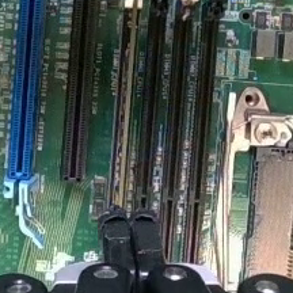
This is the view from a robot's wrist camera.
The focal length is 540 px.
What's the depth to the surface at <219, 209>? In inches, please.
8.6
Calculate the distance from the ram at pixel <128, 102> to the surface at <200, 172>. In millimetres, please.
39
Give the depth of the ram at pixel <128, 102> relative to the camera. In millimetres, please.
208
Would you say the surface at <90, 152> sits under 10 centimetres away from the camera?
no
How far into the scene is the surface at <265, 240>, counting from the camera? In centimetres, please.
22.0
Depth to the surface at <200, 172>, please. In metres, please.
0.213
